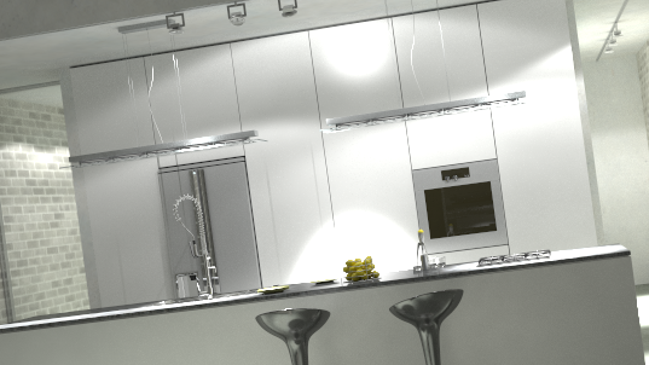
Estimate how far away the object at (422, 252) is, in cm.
744.9
